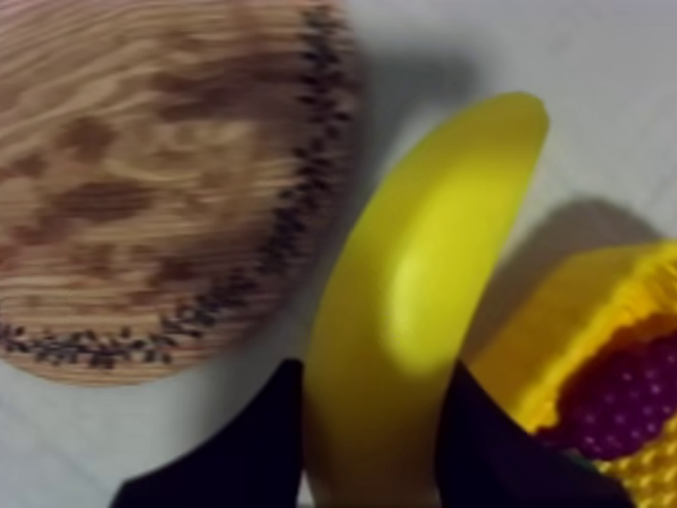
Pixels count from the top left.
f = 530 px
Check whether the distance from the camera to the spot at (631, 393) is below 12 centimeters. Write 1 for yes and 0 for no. 0
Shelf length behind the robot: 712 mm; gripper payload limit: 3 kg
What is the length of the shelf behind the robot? The shelf behind the robot is 712 mm long.
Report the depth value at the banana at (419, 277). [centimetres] 9.6 centimeters
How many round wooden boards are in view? Just one
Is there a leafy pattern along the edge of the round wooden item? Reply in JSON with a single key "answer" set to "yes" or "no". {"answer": "yes"}
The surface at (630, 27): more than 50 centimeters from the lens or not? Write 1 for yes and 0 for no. 0
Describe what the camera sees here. A gripper with two dark fingers is holding a smooth yellow banana over a pale surface. To the left is a round wood-grain board with a dark leafy border. On the right is a yellow textured container with something purple and bumpy inside.
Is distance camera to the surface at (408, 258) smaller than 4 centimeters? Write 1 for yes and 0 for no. 0
